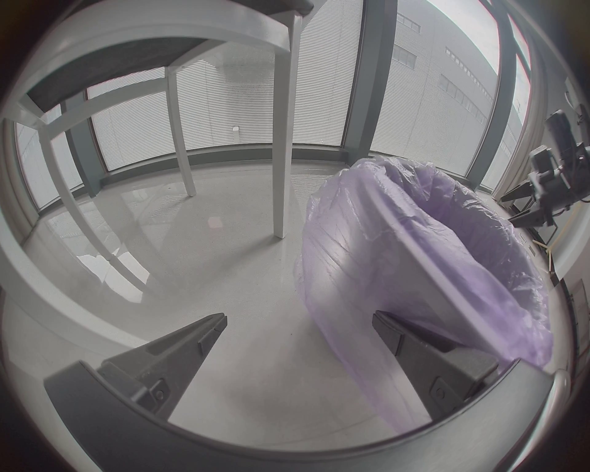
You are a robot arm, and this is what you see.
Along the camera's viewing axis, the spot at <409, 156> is 87.4 cm out.
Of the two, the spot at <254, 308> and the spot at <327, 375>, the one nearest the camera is the spot at <327, 375>.
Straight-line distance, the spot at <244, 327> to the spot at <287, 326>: 7.3 cm.
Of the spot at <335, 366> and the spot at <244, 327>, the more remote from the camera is the spot at <244, 327>.
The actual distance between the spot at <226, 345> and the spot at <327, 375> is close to 16.8 cm.
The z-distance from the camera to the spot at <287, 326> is 25.1 cm.
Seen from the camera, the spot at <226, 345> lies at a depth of 21.6 cm.
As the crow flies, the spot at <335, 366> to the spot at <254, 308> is 17.0 cm.
